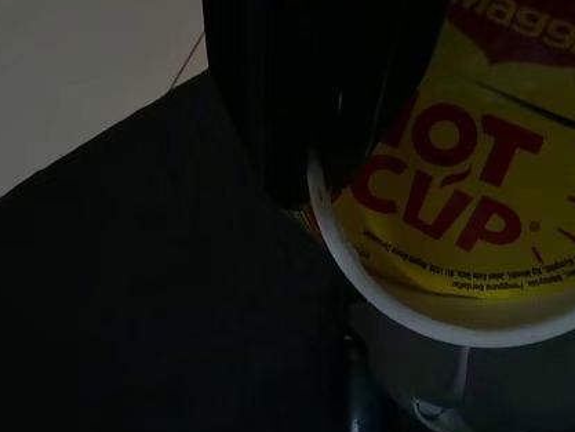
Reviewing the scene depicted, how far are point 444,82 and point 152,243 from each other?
0.538 m

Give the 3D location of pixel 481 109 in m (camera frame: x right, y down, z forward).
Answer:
(0.040, -0.022, 0.116)

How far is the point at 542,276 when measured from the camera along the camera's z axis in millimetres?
119

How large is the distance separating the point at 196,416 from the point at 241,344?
0.291 feet

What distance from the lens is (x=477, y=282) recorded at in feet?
0.393

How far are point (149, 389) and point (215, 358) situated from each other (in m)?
0.078

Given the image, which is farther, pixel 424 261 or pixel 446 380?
pixel 446 380

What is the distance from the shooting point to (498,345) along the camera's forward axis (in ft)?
0.363

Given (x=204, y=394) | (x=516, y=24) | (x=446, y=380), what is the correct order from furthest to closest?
(x=204, y=394), (x=446, y=380), (x=516, y=24)

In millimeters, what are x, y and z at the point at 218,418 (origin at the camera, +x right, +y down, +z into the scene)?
(-72, 212, 548)

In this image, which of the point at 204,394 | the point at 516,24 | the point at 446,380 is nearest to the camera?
the point at 516,24

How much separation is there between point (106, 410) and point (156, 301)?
0.416ft

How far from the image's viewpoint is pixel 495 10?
0.112 metres

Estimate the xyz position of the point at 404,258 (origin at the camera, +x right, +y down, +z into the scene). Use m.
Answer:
(0.026, 0.010, 0.122)

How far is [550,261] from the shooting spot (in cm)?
11.8

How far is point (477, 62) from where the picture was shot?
11.5 cm

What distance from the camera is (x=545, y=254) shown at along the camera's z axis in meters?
0.118

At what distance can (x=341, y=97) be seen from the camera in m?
0.078

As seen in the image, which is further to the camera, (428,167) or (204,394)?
(204,394)

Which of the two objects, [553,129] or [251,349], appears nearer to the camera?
[553,129]

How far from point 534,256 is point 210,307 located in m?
0.499

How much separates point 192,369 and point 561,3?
522 mm

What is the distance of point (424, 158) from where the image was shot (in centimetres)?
11.9
